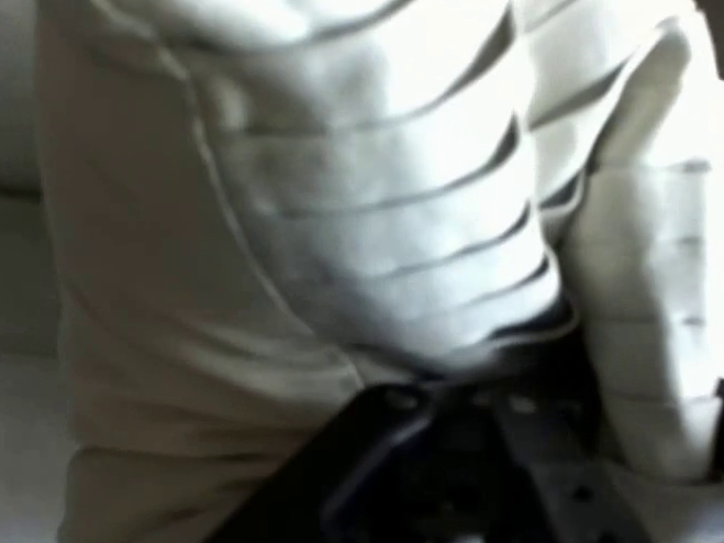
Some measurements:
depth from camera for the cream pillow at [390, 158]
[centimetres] ~10.3 centimetres
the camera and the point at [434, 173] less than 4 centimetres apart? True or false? False
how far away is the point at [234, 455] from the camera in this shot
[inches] ~5.0 inches
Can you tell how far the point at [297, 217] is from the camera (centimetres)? ~10.6 centimetres
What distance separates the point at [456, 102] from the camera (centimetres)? ~10.2 centimetres
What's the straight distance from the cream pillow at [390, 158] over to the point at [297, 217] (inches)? ~0.6 inches
